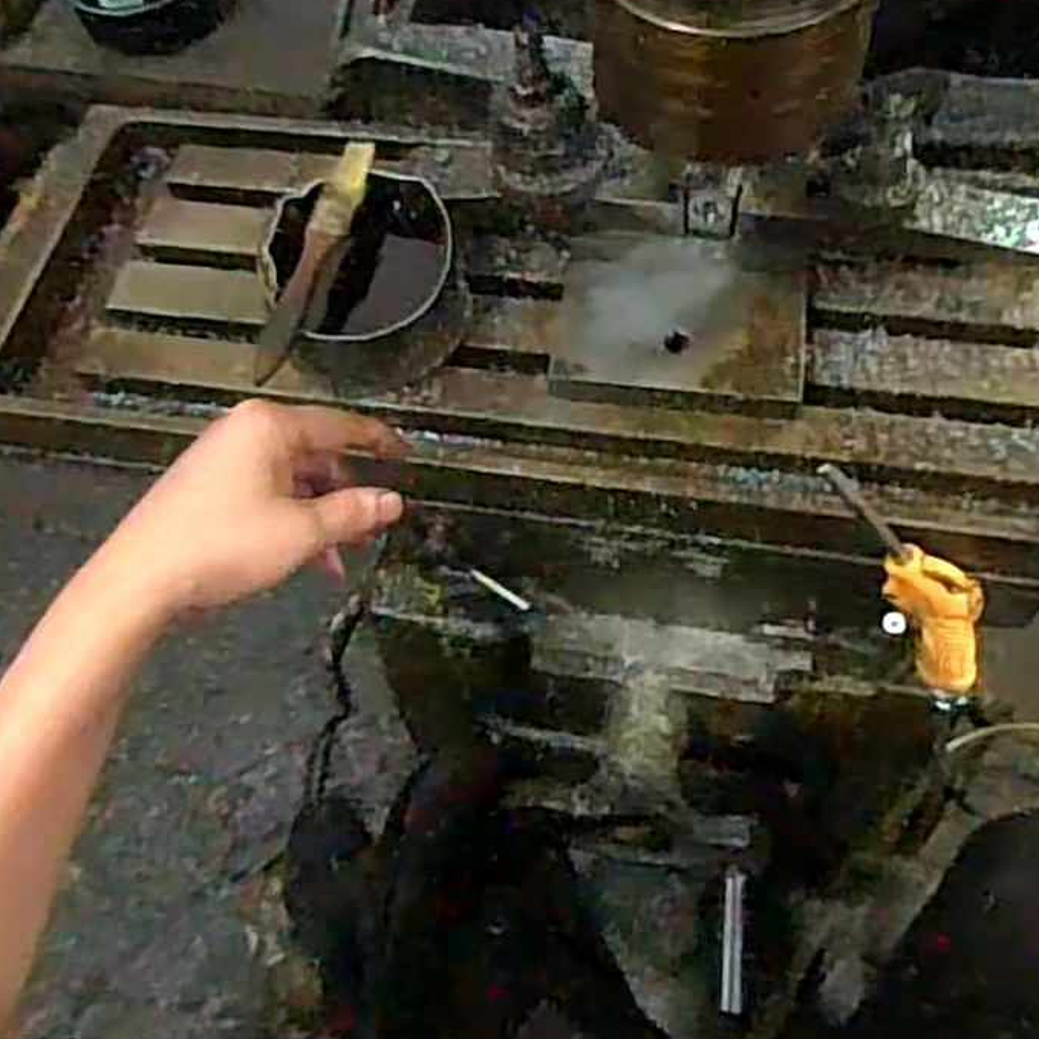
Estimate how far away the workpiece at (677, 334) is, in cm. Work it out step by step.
Edges: (551, 328), (807, 326)
Physical size across the line of sight ≈ 13.5 cm
Apparent size = √((807 − 551)² + (328 − 326)²) = 256 px
Focal length ≈ 1070 px
Distance = focal length × physical size ÷ apparent size = 1070 × 13.5 ÷ 256 = 56.4 cm
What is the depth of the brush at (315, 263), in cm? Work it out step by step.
Edges: (363, 141), (265, 383)
Physical size across the line of sight ≈ 13.6 cm
Apparent size = √((363 − 265)² + (383 − 141)²) = 261 px
Distance = focal length × physical size ÷ apparent size = 1070 × 13.6 ÷ 261 = 55.8 cm
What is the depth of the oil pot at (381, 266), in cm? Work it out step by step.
Edges: (377, 165), (376, 392)
Physical size across the line of sight ≈ 12.2 cm
Apparent size = √((377 − 376)² + (392 − 165)²) = 227 px
Distance = focal length × physical size ÷ apparent size = 1070 × 12.2 ÷ 227 = 57.5 cm
